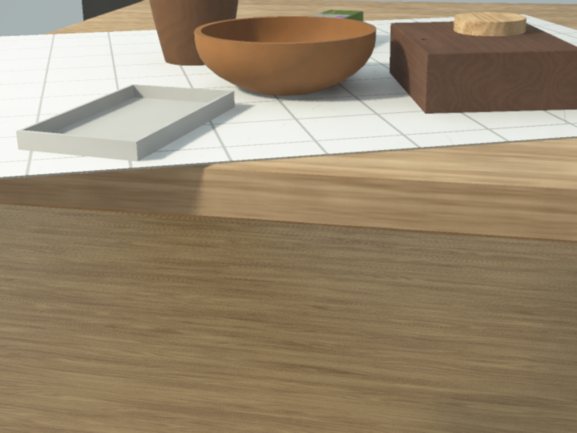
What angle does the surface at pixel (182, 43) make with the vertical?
12°.
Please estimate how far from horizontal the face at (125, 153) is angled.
90°.
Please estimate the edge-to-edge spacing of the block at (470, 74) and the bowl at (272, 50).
0.017 m.
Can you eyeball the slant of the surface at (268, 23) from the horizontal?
87°.
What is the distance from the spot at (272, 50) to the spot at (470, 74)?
0.117 m.
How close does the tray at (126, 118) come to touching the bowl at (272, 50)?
0.014 m.
